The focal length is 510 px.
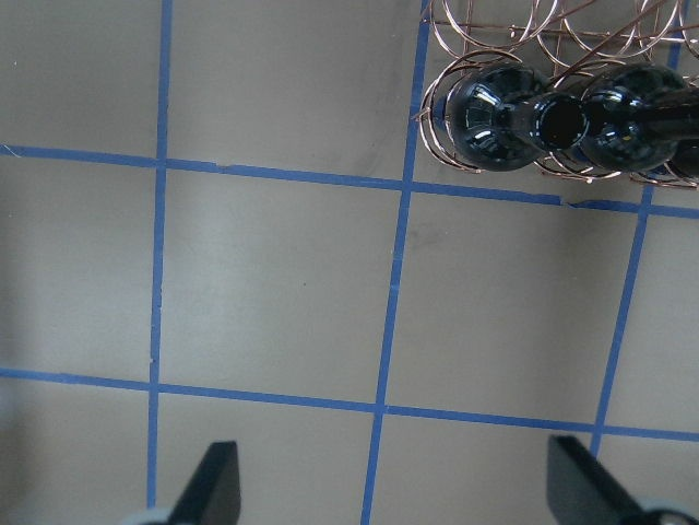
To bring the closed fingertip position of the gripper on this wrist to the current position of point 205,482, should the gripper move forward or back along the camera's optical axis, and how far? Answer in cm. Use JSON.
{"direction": "back", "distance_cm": 4.0}

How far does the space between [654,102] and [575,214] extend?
206 millimetres

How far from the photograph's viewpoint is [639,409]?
542 millimetres

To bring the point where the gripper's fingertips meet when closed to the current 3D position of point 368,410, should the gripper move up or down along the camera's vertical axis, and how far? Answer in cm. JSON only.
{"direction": "down", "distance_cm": 10.2}

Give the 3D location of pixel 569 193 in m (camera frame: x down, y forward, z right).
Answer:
(-0.068, 0.500, 0.214)

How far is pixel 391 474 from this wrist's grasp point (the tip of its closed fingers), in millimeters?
439

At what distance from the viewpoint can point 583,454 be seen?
13.0 centimetres

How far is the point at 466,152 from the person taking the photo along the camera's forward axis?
0.339 meters

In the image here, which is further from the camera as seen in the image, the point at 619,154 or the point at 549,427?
the point at 549,427

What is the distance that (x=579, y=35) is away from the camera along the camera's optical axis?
0.472 meters

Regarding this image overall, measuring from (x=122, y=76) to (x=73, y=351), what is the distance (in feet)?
0.950

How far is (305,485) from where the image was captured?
1.856 ft

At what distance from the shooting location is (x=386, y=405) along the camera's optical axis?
1.791ft

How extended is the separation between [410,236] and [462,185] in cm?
7.2

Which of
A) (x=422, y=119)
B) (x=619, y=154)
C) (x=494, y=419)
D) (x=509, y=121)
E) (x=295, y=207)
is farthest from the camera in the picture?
(x=494, y=419)

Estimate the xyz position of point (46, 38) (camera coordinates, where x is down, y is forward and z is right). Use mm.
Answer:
(-214, 482, -292)

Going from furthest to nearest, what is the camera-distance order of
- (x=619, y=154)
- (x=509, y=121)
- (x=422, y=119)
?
(x=422, y=119)
(x=619, y=154)
(x=509, y=121)

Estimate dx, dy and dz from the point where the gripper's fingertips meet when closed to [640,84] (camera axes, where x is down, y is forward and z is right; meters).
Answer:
(-0.172, 0.164, 0.173)

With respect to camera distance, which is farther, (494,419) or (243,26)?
(494,419)

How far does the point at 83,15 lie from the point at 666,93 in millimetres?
494

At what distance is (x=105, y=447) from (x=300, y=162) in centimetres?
38.2

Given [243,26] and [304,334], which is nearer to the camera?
[243,26]

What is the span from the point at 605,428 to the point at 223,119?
1.679ft

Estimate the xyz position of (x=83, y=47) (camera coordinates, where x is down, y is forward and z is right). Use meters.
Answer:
(-0.205, 0.482, -0.256)

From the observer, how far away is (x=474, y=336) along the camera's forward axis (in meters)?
0.530

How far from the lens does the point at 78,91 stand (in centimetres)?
49.0

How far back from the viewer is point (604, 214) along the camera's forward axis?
19.83 inches
